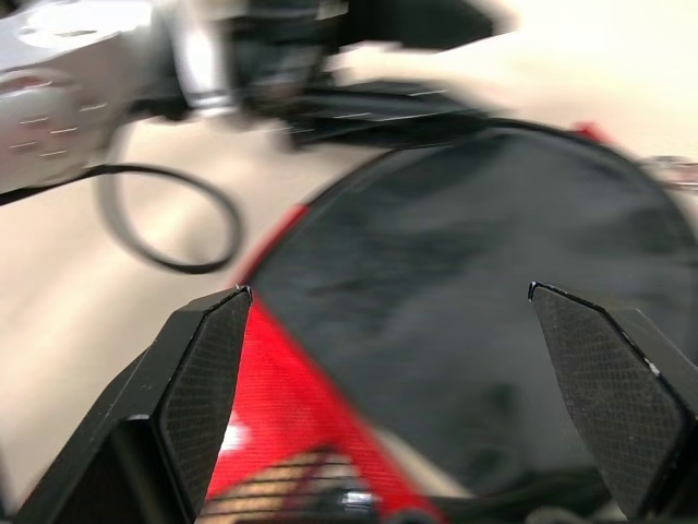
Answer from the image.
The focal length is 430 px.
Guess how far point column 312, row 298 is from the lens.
~19.2 cm

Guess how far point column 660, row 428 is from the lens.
~6.2 cm

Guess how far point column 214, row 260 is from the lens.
~22.8 cm

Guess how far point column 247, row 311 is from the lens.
~10.2 cm

